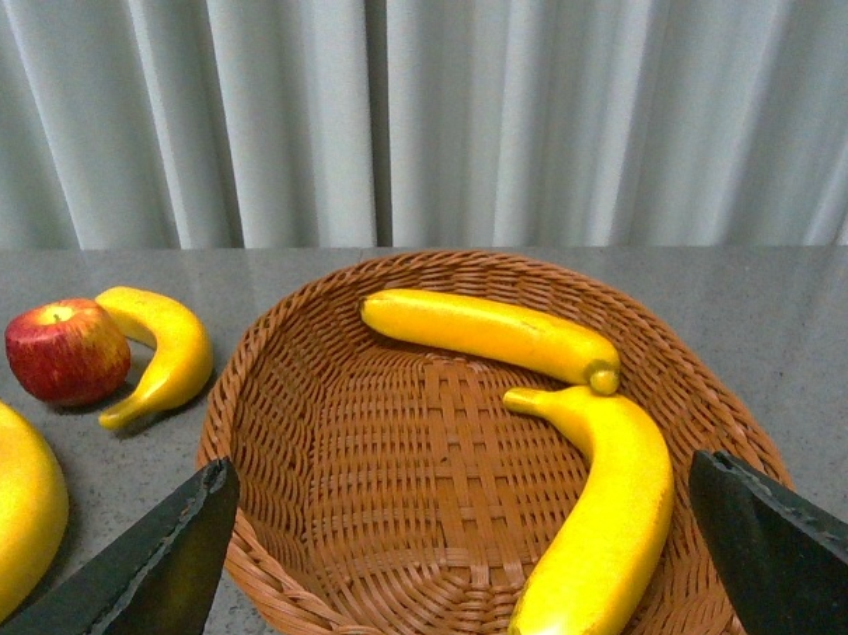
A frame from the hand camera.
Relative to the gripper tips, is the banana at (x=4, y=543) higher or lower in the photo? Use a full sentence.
In the photo, the banana at (x=4, y=543) appears lower than the gripper tips.
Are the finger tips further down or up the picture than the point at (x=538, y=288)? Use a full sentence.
The finger tips are further down in the picture.
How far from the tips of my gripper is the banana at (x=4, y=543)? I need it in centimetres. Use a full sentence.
The banana at (x=4, y=543) sits 23.2 cm from the gripper's fingertips.
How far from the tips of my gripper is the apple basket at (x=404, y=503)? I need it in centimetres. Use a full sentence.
The apple basket at (x=404, y=503) sits 19.5 cm from the gripper's fingertips.
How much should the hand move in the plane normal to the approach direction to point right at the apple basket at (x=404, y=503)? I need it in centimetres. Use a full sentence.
In the gripper's own frame, pointing the fingers straight at the apple basket at (x=404, y=503) calls for a shift of 0.6 cm left and 14.5 cm down.
